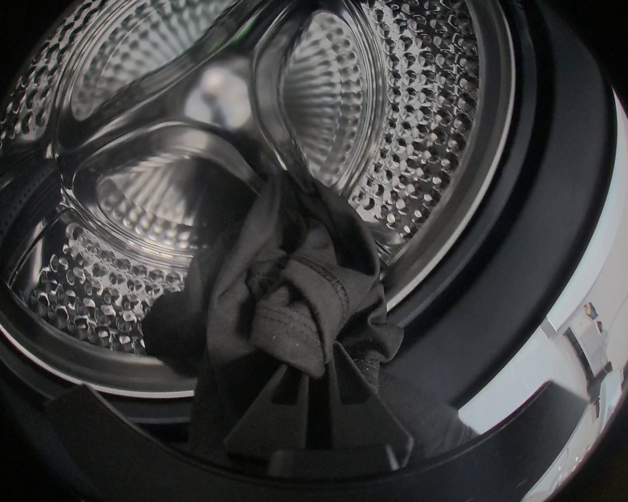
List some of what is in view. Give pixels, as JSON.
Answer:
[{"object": "drum", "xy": [391, 130]}]

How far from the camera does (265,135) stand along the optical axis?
19.0cm

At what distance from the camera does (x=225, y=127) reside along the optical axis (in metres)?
0.160

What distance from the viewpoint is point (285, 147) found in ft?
0.711

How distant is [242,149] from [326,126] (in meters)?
0.141

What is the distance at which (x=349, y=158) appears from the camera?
282mm

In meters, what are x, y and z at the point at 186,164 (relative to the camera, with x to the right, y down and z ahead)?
(-0.160, -0.109, 0.167)

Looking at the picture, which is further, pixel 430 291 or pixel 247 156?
pixel 247 156

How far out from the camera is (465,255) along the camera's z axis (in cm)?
8.6

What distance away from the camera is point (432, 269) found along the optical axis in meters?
0.100

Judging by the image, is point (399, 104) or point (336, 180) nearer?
point (399, 104)

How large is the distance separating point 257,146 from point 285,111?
0.200ft

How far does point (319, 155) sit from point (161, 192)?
0.791 ft

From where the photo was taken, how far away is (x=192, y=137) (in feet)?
0.482

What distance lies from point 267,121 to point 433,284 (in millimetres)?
246

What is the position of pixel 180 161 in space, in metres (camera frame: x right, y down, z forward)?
(-0.166, -0.111, 0.162)

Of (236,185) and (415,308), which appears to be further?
(236,185)

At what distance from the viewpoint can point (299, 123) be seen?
0.208 meters
